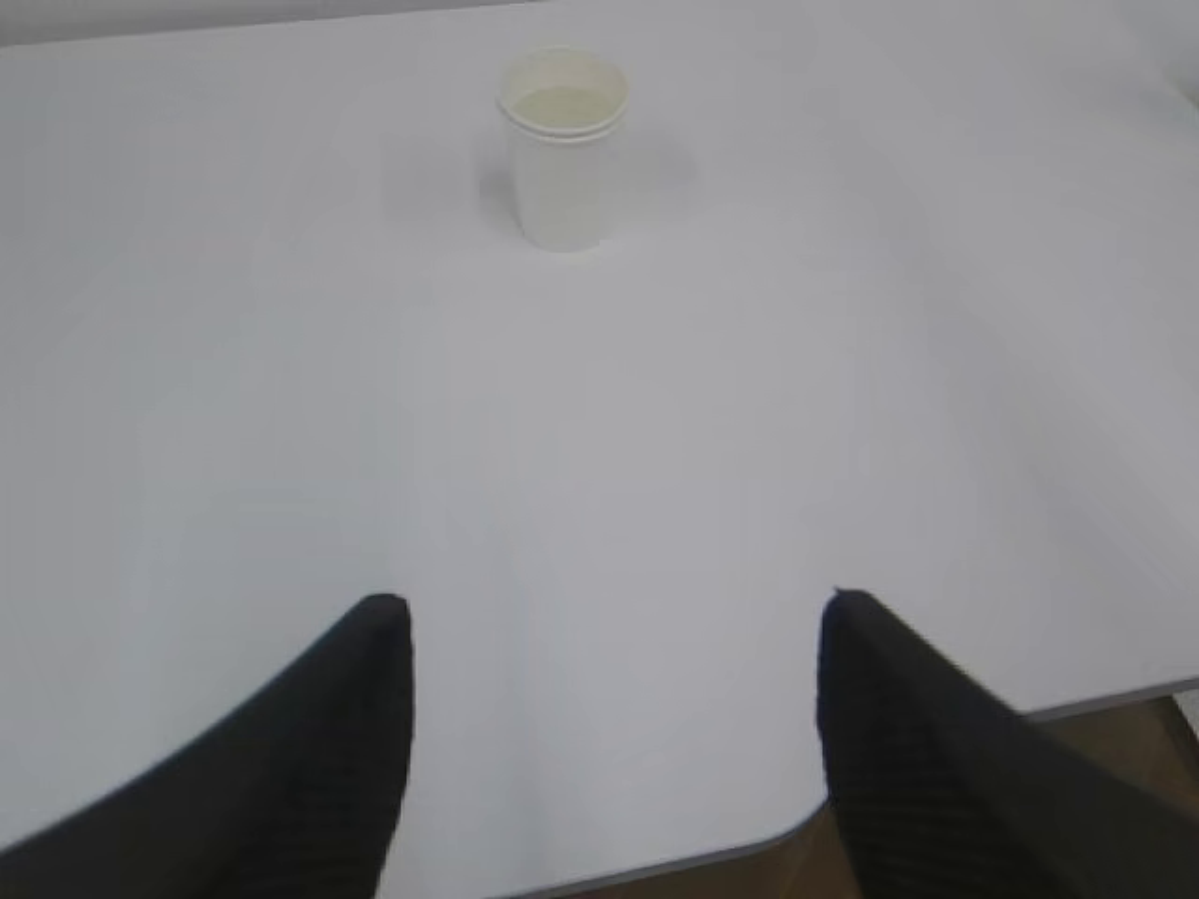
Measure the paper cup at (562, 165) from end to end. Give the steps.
Physical size ≈ 10.6 cm
Edges: (562, 47), (562, 250)
Size in the image = 250 - 47 = 203 px
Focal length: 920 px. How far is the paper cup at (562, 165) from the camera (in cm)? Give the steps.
Distance = focal length * physical size / size in the image = 920 * 10.6 / 203 = 48.0 cm
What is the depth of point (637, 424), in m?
0.442
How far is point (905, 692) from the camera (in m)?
0.091
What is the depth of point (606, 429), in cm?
44.0
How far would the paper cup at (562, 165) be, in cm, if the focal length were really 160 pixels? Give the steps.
Distance = focal length * physical size / size in the image = 160 * 10.6 / 203 = 8.4 cm
